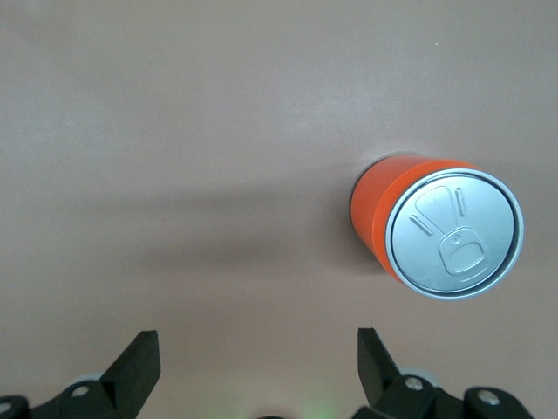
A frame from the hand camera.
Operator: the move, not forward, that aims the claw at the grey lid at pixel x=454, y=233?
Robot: Right: 22.2 cm / up: 0.4 cm
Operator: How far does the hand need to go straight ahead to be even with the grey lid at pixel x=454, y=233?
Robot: 24.1 cm
